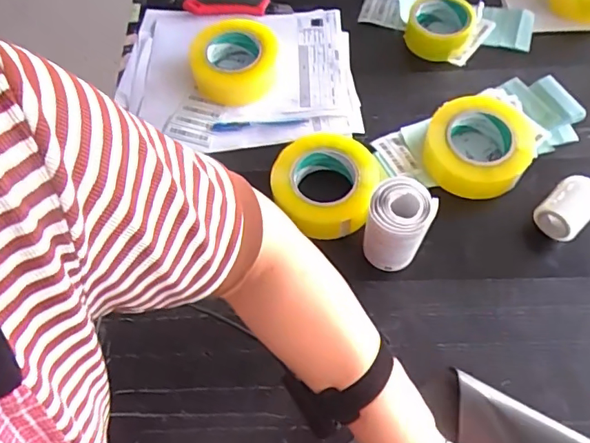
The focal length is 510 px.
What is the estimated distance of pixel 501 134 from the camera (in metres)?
0.677

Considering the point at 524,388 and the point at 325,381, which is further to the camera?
the point at 524,388

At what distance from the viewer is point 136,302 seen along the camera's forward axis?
0.329 m

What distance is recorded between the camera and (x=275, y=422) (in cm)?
53.7

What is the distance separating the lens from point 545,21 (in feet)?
2.565

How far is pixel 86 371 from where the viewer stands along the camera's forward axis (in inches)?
11.48

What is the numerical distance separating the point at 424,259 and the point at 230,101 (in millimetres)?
367

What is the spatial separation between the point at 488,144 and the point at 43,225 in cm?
60.6

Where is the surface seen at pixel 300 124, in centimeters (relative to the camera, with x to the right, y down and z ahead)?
(0.8, -13.8, 72.5)

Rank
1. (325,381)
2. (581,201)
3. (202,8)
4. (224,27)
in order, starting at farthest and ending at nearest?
(202,8) > (224,27) > (581,201) > (325,381)

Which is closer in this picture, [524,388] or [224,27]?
[524,388]

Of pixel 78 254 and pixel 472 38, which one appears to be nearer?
pixel 78 254

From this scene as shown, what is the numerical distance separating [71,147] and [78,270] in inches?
2.60

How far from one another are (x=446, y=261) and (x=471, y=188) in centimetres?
9.6

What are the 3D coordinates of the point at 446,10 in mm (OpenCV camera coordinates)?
(238, -330, 793)

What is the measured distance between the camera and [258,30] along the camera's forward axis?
0.748 metres

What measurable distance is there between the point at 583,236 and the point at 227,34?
0.560m

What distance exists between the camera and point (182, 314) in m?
0.596

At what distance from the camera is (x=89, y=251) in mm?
264

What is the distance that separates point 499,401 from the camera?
0.519 metres

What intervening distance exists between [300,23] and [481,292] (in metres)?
0.529

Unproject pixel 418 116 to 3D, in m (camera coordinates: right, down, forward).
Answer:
(0.172, -0.147, 0.711)

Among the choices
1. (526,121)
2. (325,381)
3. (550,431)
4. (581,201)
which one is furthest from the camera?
(526,121)
